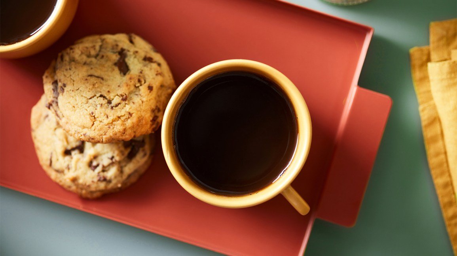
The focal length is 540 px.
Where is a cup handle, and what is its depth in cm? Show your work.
Position in the image: (295, 200)
Opposite edges: (285, 189), (307, 213)
Span in the image = sqrt((307 - 285)**2 + (213 - 189)**2) = 33 px
Actual span ~ 1.9 cm
Depth = focal length * actual span / span in the image = 540 * 1.9 / 33 = 31.1 cm
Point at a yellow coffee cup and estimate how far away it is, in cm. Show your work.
Position in the image: (264, 191)
Opposite edges: (182, 82), (308, 206)
Span in the image = sqrt((308 - 182)**2 + (206 - 82)**2) = 177 px
Actual span ~ 10.3 cm
Depth = focal length * actual span / span in the image = 540 * 10.3 / 177 = 31.4 cm
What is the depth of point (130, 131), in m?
0.339
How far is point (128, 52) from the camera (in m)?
0.357
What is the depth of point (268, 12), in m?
0.375
